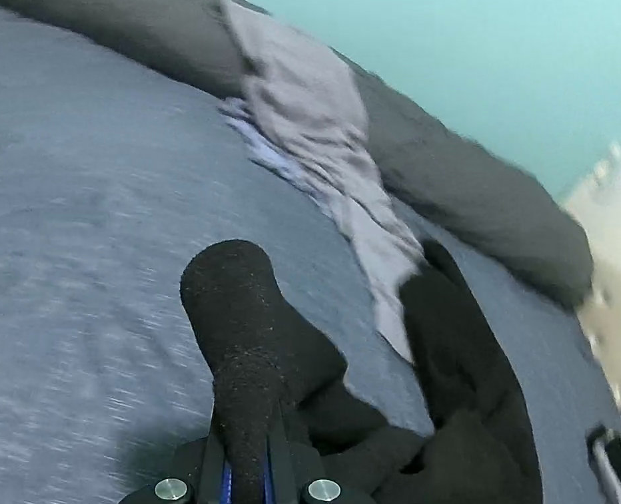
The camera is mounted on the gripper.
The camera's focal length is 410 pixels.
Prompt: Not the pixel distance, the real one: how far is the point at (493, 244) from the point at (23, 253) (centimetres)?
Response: 100.1 cm

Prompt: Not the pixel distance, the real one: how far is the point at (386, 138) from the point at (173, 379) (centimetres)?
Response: 72.1 cm

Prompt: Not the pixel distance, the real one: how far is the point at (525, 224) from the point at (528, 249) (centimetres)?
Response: 6.6 cm

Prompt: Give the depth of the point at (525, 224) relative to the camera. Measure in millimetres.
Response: 1001 mm

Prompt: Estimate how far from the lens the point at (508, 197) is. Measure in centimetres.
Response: 100.0 cm

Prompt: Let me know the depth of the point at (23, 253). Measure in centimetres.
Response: 27.7 cm

